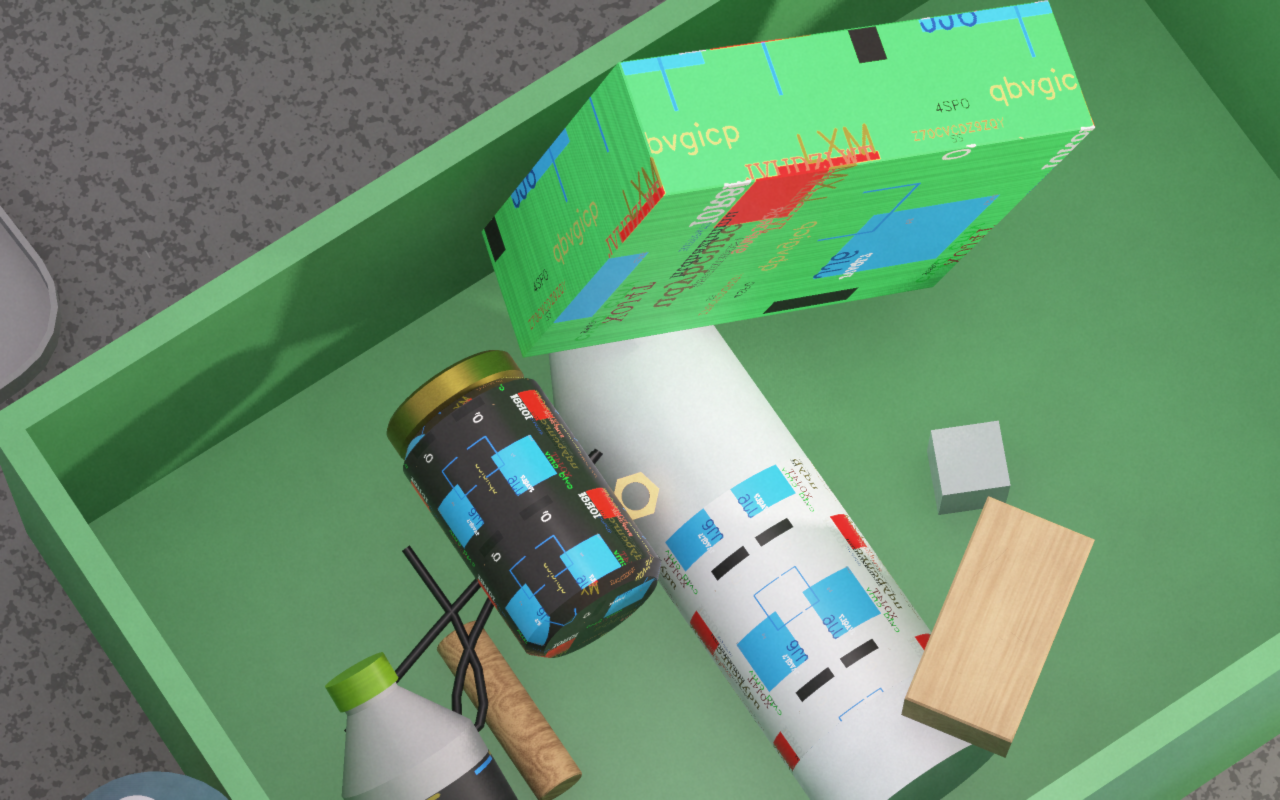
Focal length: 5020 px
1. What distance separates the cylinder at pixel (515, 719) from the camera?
Approximately 2.28 m.
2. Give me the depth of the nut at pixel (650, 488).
Approximately 2.24 m.
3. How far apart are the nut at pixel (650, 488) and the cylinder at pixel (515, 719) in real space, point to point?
Approximately 0.13 m.
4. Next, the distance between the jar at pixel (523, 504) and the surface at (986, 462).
Approximately 0.24 m.
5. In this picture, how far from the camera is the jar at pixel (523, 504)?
Approximately 2.19 m.
